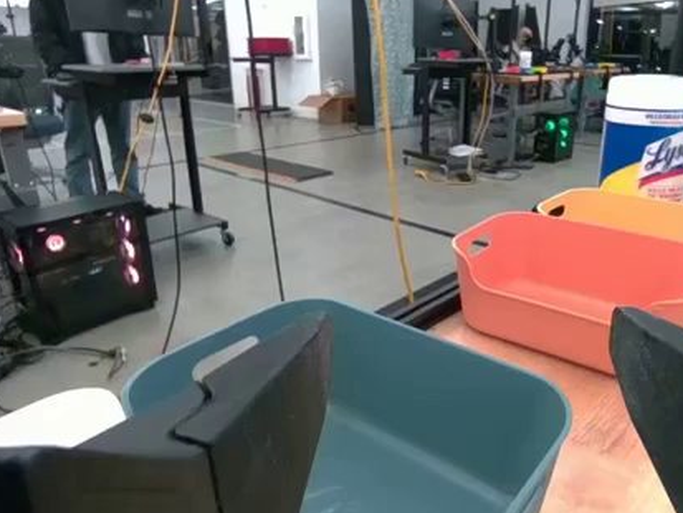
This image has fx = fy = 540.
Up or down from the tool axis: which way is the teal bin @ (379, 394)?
down
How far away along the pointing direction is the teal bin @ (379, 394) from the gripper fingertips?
193 millimetres
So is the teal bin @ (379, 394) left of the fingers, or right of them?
left
